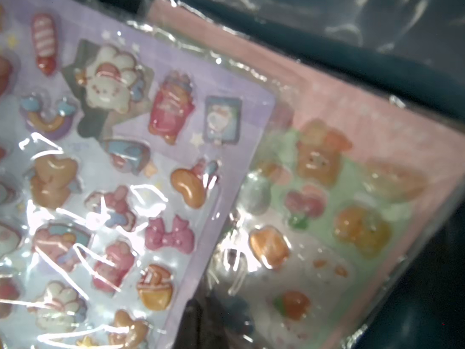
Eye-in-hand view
Along the tool axis, the lilac sheet at <61, 192> sits beyond the tool tip by 0.6 inches.
To face the pink-edged sheet at <370, 178> head-on, the arm should shift in its camera frame up.
Judging by the wrist camera, the tool tip reaches alignment with the lilac sheet at <61, 192> by moving up.
The lateral move that lines the hand up with the pink-edged sheet at <370, 178> is 1.8 inches to the right.
